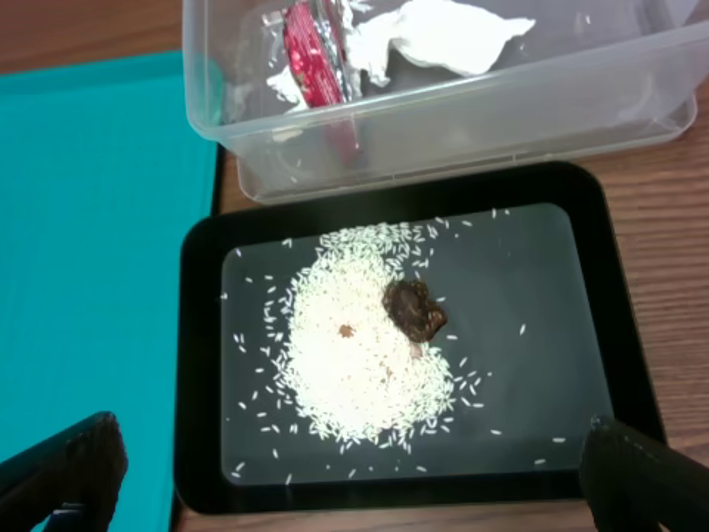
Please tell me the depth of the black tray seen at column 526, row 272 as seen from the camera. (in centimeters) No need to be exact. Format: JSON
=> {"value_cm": 31}
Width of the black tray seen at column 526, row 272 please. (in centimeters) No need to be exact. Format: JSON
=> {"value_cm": 19}
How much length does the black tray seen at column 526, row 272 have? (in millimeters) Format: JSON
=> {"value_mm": 272}
